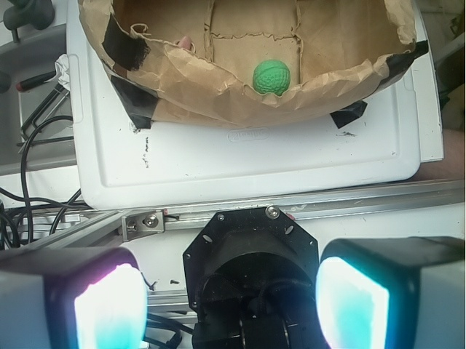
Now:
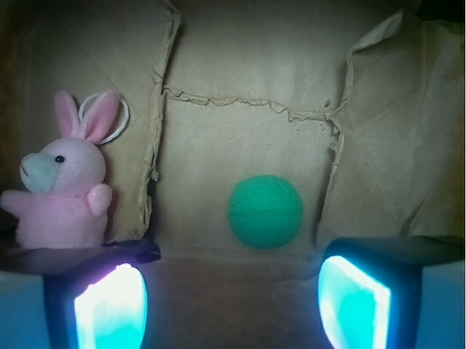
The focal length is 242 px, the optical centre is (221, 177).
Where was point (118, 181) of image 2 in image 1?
[193, 81]
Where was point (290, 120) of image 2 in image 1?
[274, 40]
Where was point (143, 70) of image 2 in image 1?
[198, 26]
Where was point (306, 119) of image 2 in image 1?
[283, 38]
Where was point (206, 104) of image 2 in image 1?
[231, 38]
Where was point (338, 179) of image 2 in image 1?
[304, 63]
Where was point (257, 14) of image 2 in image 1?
out of view
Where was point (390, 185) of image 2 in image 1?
[333, 63]
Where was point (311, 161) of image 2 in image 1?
[289, 58]
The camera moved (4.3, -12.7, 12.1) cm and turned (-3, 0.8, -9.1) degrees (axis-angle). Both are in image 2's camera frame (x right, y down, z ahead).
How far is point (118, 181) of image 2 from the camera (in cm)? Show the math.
Match in image 1: (193, 81)
Lens distortion: small
With the camera's turn undone = (193, 81) rotated by (3, -0.8, 9.1) degrees = (206, 62)
Disparity in y = 62 − 181 = -119 px
Pixels from centre = 62 − 177 = -115 px
Depth = (focal length × move down − pixels from centre × move ahead) ÷ disparity = (242 × (-12.7) − (-115) × 12.1) ÷ (-119) = (-3073.4 − (-1391.5)) ÷ (-119) = -1681.9 ÷ (-119) = 14.1 cm
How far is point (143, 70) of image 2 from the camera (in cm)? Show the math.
Match in image 1: (198, 26)
Lens distortion: too large to triangulate
Depth by eye ≈ 13.3 cm
